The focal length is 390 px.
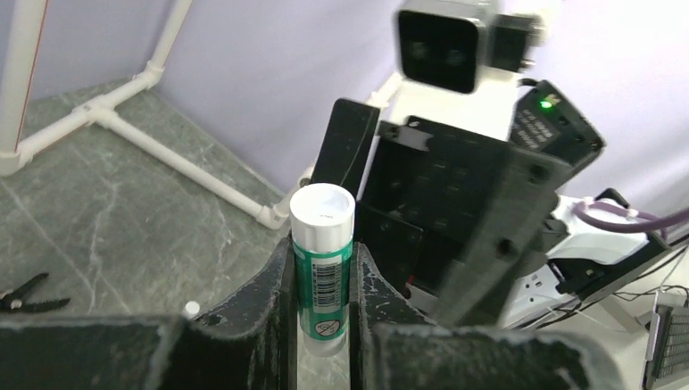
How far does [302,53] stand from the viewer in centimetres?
74.5

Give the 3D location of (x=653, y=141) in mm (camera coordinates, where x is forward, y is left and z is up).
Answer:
(714, -579, 100)

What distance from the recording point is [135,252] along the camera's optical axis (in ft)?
1.81

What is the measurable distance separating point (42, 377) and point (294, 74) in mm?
783

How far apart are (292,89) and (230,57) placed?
0.14 m

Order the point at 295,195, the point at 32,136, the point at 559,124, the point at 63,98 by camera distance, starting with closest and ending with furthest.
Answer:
the point at 295,195 → the point at 559,124 → the point at 32,136 → the point at 63,98

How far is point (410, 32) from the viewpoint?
177 mm

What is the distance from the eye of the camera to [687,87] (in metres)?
0.67

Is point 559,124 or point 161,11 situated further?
point 161,11

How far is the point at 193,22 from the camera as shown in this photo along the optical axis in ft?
2.51

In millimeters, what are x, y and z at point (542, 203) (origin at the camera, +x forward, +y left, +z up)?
(153, -79, -4)

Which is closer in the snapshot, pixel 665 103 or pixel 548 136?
pixel 548 136

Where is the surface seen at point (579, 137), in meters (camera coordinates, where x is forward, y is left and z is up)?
(0.232, -0.142, 0.035)

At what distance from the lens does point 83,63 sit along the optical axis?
2.188 feet

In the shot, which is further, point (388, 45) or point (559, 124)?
point (388, 45)

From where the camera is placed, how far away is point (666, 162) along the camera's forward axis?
728 millimetres

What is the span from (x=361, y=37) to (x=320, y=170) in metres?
0.59

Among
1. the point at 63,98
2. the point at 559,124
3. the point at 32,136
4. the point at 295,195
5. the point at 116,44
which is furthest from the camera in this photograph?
the point at 116,44

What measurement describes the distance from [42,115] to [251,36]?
379 millimetres

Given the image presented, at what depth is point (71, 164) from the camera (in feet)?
1.92

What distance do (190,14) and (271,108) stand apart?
235 millimetres

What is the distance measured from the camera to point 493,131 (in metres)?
0.18

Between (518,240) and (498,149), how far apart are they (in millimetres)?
42
